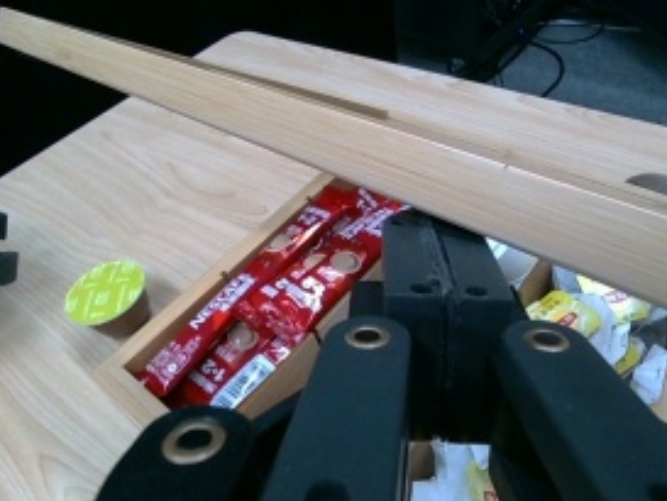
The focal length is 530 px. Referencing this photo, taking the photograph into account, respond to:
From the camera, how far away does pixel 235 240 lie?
424 millimetres

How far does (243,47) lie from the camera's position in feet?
2.161

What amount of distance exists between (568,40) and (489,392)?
2.001 m

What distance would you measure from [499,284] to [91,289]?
0.341m

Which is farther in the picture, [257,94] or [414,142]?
[257,94]

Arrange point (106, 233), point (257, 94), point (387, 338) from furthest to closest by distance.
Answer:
point (106, 233), point (257, 94), point (387, 338)

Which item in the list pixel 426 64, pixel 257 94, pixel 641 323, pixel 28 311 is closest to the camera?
pixel 257 94

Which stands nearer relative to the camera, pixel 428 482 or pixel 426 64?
pixel 428 482

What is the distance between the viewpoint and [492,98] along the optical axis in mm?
481

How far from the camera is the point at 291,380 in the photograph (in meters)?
0.258

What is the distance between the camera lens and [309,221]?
0.305 metres

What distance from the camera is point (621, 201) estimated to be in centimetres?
7.8

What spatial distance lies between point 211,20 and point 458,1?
0.746 meters

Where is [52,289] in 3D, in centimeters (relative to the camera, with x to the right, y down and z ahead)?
(-21.7, 3.0, 43.3)

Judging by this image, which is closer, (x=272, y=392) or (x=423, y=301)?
(x=423, y=301)

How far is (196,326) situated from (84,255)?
225 millimetres

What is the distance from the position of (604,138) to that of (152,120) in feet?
1.466

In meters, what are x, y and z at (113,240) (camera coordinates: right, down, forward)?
(-0.181, -0.008, 0.457)

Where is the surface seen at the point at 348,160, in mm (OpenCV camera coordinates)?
(3, -19, 114)

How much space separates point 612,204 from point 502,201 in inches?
0.71

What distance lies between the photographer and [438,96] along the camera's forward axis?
50.4cm

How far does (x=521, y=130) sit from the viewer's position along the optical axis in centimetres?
44.3

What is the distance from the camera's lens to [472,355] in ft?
0.261
